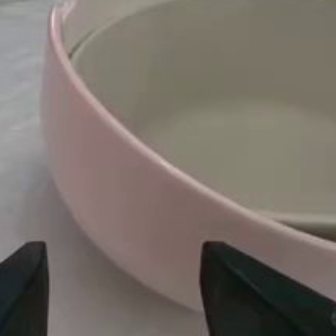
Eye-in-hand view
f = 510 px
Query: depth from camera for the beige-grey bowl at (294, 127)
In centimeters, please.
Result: About 26.9cm
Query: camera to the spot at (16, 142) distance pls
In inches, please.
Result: About 11.4in
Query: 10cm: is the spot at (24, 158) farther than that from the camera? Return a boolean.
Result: True
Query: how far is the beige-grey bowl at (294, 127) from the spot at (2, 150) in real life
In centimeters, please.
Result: About 15.6cm
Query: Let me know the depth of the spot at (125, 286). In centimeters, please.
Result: About 24.2cm
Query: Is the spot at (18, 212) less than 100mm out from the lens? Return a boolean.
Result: False
